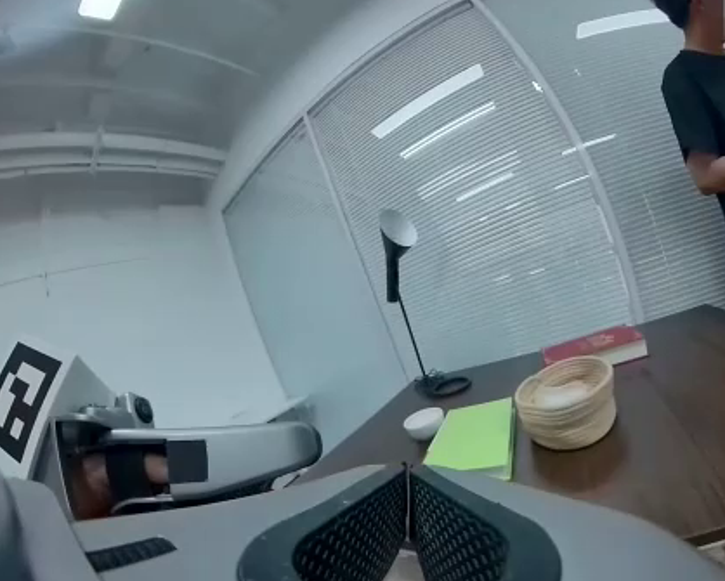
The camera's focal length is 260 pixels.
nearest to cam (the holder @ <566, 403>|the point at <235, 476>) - The point at <235, 476>
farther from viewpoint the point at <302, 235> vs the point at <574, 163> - The point at <302, 235>
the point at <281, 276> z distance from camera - 1.7 m
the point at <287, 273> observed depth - 1.7 m
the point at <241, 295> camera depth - 2.0 m
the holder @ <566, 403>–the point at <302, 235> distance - 1.5 m
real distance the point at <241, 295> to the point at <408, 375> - 1.4 m
